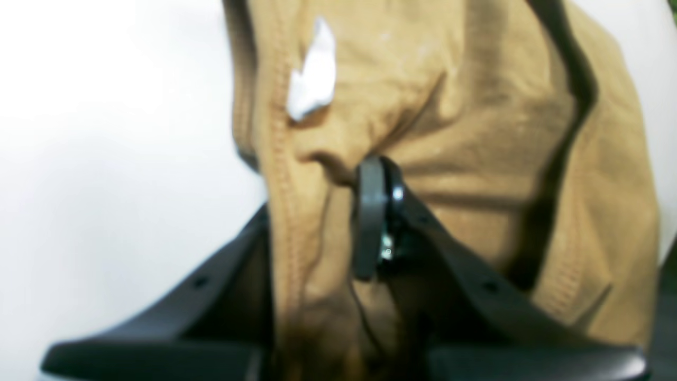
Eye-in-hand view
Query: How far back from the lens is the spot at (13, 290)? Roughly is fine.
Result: Approx. 8 cm.
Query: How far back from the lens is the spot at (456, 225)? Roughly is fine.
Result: Approx. 13 cm.
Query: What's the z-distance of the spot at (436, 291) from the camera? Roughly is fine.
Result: Approx. 8 cm.
